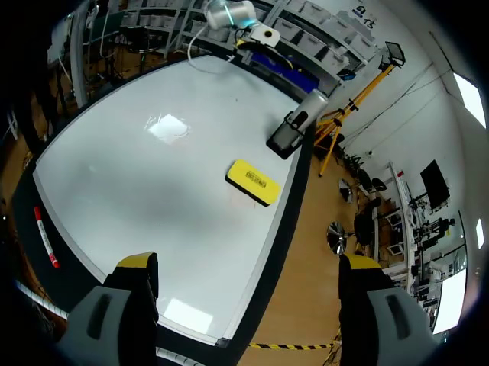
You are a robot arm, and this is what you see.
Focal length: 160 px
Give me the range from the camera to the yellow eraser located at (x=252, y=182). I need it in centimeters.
31.6

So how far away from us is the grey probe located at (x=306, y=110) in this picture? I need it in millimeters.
319

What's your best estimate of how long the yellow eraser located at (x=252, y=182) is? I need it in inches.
4.5

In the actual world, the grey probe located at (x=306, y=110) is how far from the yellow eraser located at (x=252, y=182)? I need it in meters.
0.204

